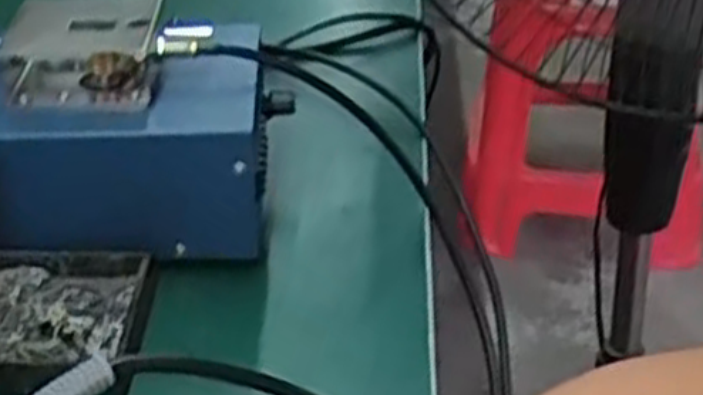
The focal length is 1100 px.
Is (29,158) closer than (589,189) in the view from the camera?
Yes

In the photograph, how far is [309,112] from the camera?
2.047 ft

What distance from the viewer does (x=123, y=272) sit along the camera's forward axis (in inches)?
18.34

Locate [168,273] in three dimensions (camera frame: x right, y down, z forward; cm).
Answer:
(-7.9, 3.3, 47.6)

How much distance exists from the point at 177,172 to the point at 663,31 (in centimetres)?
36.1

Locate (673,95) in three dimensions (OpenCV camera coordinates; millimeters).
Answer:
(194, -62, 682)

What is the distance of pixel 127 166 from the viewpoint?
17.72 inches

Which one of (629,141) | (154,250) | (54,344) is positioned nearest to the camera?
(54,344)

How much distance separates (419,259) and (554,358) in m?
1.221

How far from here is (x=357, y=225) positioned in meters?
0.511

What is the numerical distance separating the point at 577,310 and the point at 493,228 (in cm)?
28.8

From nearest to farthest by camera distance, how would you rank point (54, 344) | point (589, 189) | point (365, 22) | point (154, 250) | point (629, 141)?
point (54, 344)
point (154, 250)
point (365, 22)
point (629, 141)
point (589, 189)

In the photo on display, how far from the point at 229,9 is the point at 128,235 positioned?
15.92 inches

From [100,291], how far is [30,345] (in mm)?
43

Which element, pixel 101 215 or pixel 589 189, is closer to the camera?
pixel 101 215

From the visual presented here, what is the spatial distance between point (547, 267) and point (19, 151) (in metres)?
1.565

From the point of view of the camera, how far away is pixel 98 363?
11.12 inches

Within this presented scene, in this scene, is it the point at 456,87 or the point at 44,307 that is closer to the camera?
the point at 44,307

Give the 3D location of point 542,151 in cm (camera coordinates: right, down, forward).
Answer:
(30.2, -7.4, 177.5)

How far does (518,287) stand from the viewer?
1709 millimetres

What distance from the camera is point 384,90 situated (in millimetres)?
617

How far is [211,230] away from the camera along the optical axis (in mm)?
472

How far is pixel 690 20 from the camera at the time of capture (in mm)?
684
